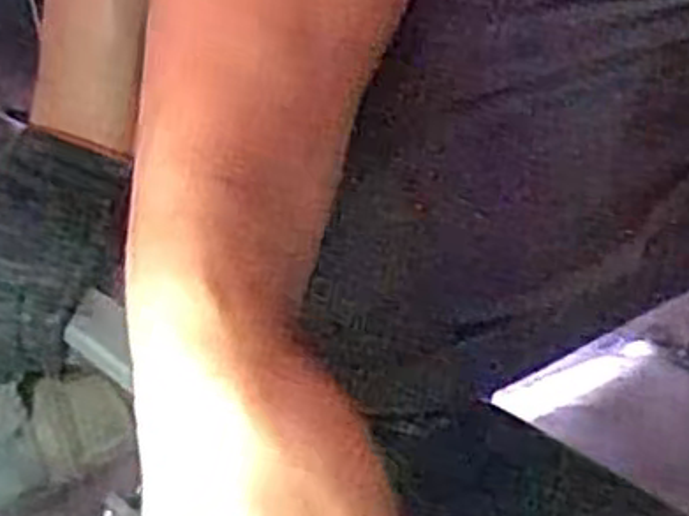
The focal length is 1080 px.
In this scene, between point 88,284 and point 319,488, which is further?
point 88,284

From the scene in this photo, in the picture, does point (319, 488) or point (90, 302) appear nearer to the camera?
point (319, 488)

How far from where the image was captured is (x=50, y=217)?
1.757 ft

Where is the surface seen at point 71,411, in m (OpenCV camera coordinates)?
(-0.165, 0.094, 0.685)

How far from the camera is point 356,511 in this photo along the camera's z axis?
0.28 metres

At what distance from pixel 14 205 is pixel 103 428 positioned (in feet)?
0.70

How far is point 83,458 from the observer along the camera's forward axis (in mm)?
709

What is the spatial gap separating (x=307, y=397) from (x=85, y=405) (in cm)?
43.9

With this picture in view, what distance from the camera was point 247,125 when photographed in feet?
1.03

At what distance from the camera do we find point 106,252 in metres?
0.55

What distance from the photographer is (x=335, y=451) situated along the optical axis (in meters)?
0.28

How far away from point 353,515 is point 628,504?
15.8 cm

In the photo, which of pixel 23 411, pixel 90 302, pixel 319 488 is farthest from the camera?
pixel 23 411

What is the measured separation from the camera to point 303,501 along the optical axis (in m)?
0.27

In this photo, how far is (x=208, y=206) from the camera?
30.0cm

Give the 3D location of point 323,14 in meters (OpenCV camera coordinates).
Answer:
(-0.006, -0.075, 0.335)

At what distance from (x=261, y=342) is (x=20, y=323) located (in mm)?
271

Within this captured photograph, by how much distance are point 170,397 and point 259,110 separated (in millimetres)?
86

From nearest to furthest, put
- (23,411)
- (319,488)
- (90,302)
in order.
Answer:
(319,488) < (90,302) < (23,411)

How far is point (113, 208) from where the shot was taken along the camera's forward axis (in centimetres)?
55.1

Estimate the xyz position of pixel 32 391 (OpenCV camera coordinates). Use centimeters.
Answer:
(-18.2, 7.9, 66.4)

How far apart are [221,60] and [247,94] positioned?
0.01 m
